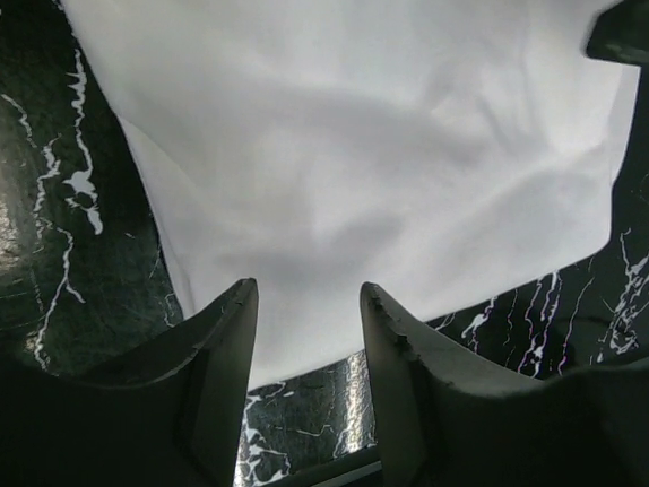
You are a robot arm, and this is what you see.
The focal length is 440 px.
**Tell me if point 414,436 is farther away than point 569,261. (Y/N)**
N

**Say the depth of point 522,161. Give it in meters.**
0.248

**what depth is point 541,319 at
Give it in meters.**
0.325

**Looking at this photo, what's the depth of point 24,211? Give it in meters.**
0.164

**Estimate how far from the lens point 589,194 is. Give it in meters.**
0.275

**Looking at this photo, what's the depth of point 214,459? Give it in meters.**
0.096

